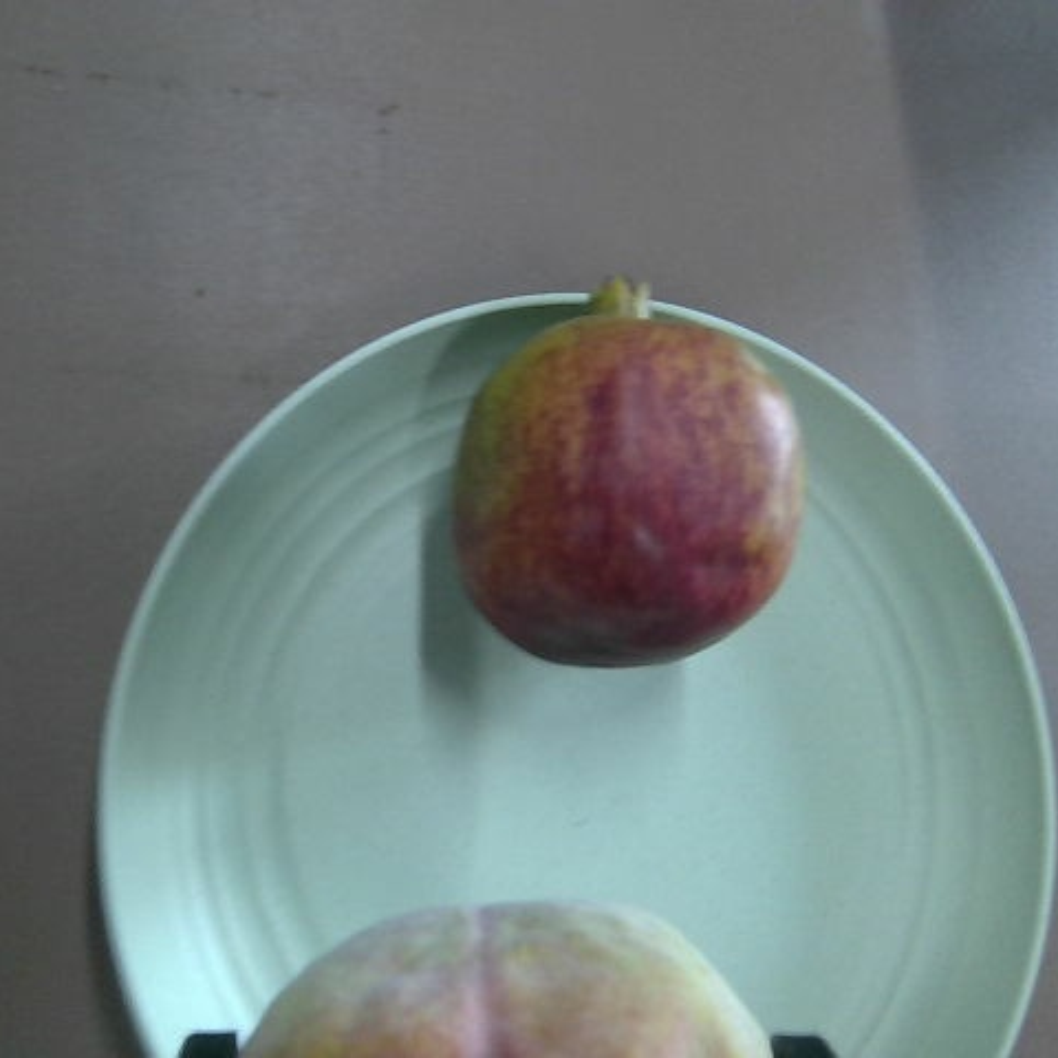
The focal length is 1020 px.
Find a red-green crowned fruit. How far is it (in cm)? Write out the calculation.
Pixel: (631, 479)
Edges: (493, 623), (757, 360)
Apparent span = sqrt((757 - 493)^2 + (623 - 360)^2) = 373 px
Real span: about 7.8 cm
Distance from the camera = focal length * real span / apparent span = 1020 * 7.8 / 373 = 21.3 cm
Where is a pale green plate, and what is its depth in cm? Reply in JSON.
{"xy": [823, 792], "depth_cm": 26.4}
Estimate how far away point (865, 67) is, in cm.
32.3
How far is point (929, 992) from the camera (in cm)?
24.7
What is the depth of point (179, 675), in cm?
22.2
